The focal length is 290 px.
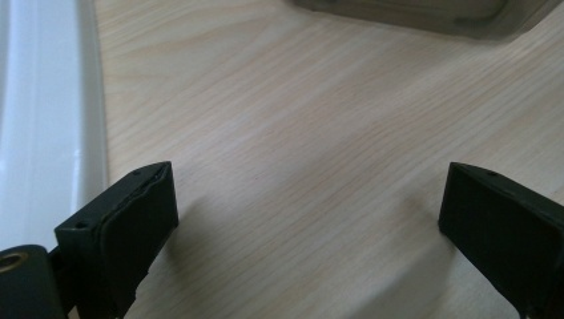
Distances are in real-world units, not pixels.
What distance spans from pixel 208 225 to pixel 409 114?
0.089 m

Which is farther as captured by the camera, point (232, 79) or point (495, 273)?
point (232, 79)

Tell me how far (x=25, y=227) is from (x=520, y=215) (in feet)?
0.457

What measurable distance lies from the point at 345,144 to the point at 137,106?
0.088 metres

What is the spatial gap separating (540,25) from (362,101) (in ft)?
0.325

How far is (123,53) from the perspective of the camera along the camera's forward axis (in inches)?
5.33

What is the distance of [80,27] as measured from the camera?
131 millimetres

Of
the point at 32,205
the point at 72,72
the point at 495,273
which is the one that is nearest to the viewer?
the point at 495,273

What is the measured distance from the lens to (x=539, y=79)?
0.123 m

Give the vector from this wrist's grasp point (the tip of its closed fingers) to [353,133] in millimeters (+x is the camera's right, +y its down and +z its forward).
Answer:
(18, -17, 1)

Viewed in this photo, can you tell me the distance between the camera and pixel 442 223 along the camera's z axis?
3.79 inches

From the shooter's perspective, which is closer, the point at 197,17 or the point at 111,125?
the point at 111,125

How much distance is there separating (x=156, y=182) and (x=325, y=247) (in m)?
0.057

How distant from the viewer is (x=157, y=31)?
14.1 cm

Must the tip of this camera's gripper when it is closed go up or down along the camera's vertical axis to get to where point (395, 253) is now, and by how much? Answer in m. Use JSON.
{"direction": "down", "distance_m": 0.024}

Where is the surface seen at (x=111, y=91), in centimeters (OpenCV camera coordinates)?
(-7.5, -3.0, 12.6)

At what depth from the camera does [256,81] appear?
0.414ft

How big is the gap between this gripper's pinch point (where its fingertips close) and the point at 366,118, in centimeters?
3.4

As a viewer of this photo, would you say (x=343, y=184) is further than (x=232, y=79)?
No

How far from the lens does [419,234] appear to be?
0.097 m

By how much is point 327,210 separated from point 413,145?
0.141 feet

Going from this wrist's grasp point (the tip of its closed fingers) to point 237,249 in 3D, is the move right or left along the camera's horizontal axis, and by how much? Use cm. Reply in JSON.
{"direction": "left", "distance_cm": 2.5}

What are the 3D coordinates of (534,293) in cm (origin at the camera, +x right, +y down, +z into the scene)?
(5.5, 2.9, 6.2)

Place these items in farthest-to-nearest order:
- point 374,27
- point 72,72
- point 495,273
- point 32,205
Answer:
point 374,27 > point 72,72 > point 32,205 > point 495,273

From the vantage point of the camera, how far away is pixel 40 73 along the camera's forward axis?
0.389 feet

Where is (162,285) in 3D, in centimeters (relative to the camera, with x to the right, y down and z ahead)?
(-3.8, 4.0, 9.1)

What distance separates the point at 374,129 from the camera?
114 millimetres
